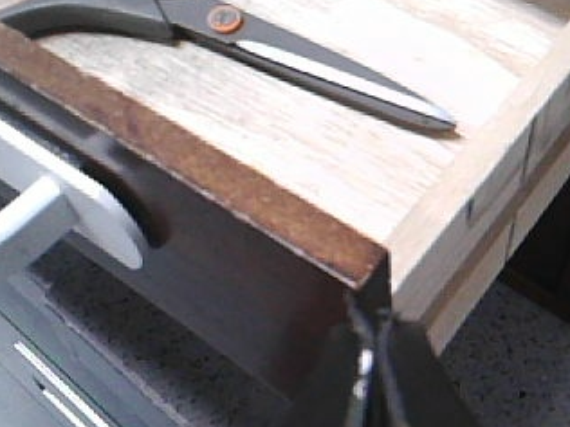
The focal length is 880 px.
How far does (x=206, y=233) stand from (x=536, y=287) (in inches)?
7.82

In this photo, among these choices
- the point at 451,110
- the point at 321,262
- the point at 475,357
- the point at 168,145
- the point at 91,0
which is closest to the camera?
the point at 321,262

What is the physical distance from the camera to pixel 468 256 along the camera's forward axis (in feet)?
0.647

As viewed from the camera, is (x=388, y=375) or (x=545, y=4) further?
(x=545, y=4)

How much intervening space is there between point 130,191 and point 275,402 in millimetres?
155

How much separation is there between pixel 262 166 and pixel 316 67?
3.7 centimetres

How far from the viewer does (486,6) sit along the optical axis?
27.3 cm

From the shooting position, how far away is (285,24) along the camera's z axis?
28.0 cm

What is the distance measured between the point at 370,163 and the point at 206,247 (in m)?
0.080

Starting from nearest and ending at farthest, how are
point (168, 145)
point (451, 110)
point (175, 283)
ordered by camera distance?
point (168, 145), point (175, 283), point (451, 110)

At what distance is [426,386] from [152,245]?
11.4 centimetres

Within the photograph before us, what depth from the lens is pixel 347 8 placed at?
280 millimetres

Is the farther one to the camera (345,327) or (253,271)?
(253,271)

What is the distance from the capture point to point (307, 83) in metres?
0.264

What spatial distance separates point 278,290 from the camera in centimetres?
17.0

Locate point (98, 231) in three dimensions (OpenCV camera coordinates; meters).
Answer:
(-0.041, 0.004, 0.203)

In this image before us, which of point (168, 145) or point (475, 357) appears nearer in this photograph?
point (168, 145)

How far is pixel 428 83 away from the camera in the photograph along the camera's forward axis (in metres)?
0.258

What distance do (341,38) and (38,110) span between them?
4.38 inches

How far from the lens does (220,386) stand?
326mm

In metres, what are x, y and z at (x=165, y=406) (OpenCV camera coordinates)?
(-0.042, 0.068, 0.325)

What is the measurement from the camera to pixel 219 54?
27.6 centimetres

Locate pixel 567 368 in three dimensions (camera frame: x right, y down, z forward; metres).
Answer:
(0.106, 0.058, 0.328)
